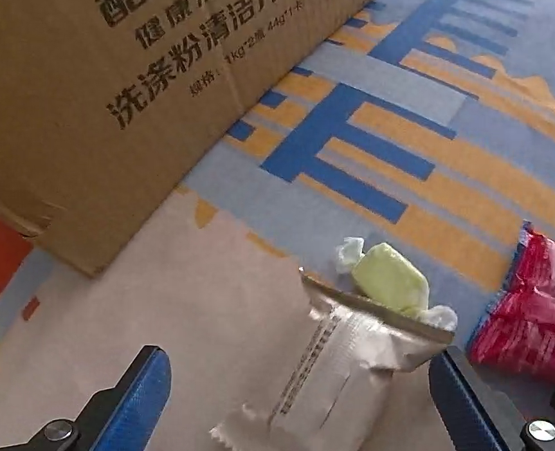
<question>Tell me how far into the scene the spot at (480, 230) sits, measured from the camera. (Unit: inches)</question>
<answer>~5 inches</answer>
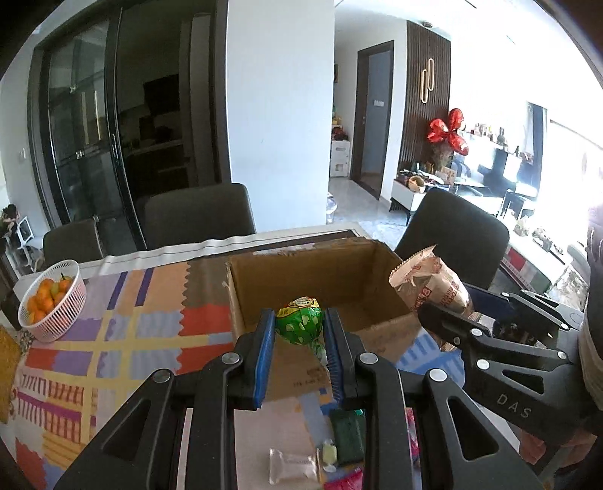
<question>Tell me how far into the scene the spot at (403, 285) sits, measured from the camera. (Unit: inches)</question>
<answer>~5 inches</answer>
